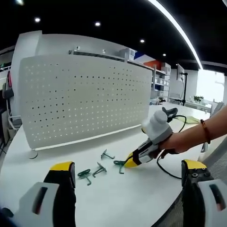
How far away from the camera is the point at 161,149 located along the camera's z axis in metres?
0.236

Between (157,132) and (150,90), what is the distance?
1.496ft

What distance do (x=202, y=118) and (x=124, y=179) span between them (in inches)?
46.58

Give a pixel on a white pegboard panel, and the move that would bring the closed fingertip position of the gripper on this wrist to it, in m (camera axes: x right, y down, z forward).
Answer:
(82, 99), offset (-0.144, -0.110, 0.274)

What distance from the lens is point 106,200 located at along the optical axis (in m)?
0.172

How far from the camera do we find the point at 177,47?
2.857 m

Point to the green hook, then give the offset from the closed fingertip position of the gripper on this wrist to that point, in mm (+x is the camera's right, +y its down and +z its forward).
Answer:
[120, 164], offset (7, 116, 177)

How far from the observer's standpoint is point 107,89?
0.448 metres

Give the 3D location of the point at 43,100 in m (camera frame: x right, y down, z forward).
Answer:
(-0.266, -0.049, 0.309)

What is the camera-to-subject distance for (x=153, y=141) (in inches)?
9.23

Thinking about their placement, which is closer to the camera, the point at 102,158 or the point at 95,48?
the point at 102,158

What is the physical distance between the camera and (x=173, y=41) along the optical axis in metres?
2.484

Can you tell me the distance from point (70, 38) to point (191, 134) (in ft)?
10.532

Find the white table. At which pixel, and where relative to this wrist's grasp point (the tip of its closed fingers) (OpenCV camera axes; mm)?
(114,198), offset (-19, 153, 57)

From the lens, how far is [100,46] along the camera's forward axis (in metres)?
2.633

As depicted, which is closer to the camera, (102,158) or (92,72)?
(102,158)

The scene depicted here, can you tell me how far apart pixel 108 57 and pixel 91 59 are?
254.3cm

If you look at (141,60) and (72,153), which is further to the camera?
(141,60)

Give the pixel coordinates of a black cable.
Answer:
(170, 174)

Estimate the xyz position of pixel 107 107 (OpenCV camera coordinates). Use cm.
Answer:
(-2.8, -3.0, 47.4)

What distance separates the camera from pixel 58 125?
0.364 m
